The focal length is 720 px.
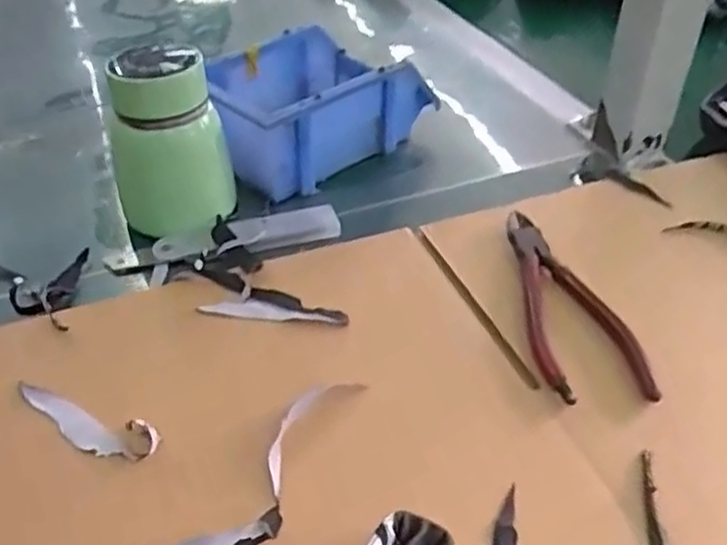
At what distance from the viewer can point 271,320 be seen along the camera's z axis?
1.396ft

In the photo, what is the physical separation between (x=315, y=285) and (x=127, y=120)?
16.2 centimetres

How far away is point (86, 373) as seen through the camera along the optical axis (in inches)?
15.45

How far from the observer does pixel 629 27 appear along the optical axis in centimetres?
52.5

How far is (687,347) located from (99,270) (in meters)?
0.367

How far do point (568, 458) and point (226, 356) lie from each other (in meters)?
0.186

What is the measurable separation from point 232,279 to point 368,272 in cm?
8.5

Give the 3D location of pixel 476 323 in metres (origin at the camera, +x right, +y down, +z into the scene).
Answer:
(0.065, 0.029, 0.425)

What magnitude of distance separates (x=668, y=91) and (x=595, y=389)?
0.268 meters

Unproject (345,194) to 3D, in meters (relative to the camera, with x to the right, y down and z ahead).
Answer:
(-0.014, -0.061, 0.558)

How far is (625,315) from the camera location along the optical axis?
0.430 meters

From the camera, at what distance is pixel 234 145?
1.690ft

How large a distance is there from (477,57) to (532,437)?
50.4 centimetres

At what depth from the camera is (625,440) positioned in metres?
0.367

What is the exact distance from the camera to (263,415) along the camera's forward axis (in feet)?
1.221

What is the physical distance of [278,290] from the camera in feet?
1.474

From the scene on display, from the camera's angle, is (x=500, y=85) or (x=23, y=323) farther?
(x=500, y=85)

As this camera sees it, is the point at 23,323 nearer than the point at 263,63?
Yes

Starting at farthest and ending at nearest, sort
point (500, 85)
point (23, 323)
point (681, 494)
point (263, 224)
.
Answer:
point (500, 85) > point (263, 224) > point (23, 323) > point (681, 494)

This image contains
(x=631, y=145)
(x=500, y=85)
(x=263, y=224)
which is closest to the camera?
(x=263, y=224)

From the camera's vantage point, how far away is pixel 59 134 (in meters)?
0.662

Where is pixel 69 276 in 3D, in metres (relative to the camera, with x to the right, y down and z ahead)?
(-0.192, 0.002, 0.461)

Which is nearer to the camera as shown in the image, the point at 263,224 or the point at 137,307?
the point at 137,307
